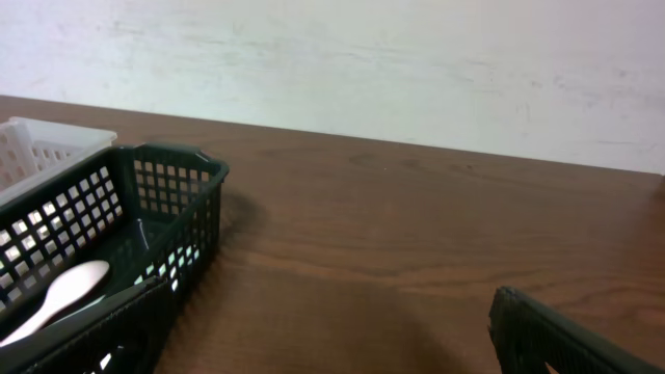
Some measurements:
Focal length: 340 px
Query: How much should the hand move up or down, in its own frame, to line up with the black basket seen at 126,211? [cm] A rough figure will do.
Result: 10cm down.
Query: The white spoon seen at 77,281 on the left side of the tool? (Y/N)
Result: Y.
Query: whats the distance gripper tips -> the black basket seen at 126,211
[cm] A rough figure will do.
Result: Approx. 33cm.
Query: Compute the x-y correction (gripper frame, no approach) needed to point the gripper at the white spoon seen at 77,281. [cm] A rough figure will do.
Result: 21cm left, then 12cm down.
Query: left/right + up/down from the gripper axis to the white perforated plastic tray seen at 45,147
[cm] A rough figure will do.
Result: 30cm left, then 4cm down.
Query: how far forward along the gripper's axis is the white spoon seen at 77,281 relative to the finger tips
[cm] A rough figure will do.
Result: Approx. 15cm.
